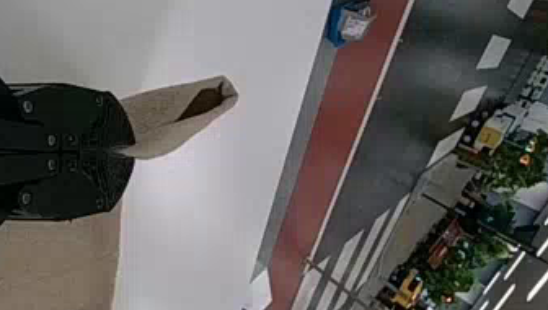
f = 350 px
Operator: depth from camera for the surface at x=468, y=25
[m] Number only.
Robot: 4.269
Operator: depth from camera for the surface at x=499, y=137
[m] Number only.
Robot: 7.335
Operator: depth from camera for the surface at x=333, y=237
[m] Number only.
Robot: 4.022
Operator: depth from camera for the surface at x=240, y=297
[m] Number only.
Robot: 0.872
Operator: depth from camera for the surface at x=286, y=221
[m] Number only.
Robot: 3.484
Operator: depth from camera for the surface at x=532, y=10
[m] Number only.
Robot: 6.889
